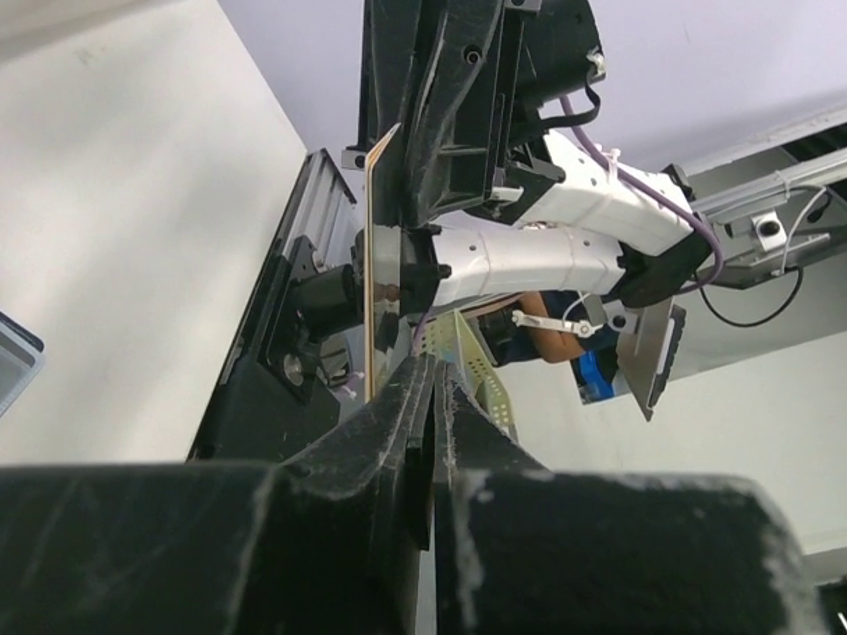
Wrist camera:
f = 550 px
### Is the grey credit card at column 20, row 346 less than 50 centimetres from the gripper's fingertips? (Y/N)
Y

